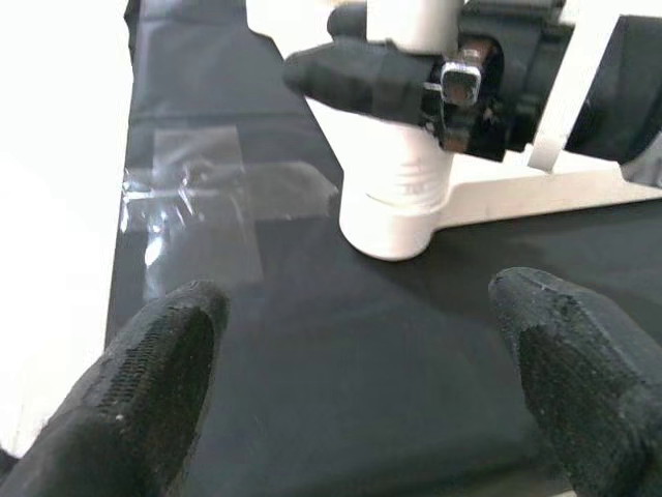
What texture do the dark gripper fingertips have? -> Rough and ridged
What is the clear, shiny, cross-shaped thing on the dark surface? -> Pieces of clear tape
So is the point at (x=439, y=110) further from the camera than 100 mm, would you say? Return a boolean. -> true
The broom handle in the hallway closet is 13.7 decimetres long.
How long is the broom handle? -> The broom handle is 13.7 decimetres long.
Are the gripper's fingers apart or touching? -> The gripper's fingers are apart.
